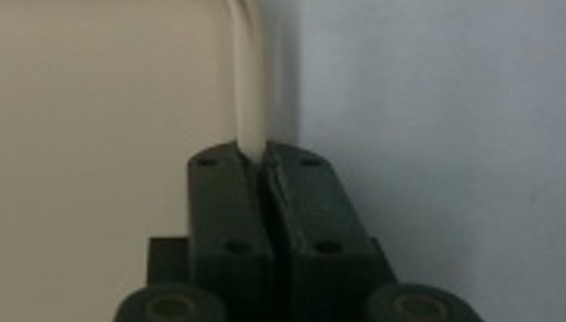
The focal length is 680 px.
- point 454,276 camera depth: 10.7 centimetres
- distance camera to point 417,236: 10.7 centimetres
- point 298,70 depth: 10.5 centimetres
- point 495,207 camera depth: 10.5 centimetres
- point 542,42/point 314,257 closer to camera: point 314,257
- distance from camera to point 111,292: 10.2 centimetres
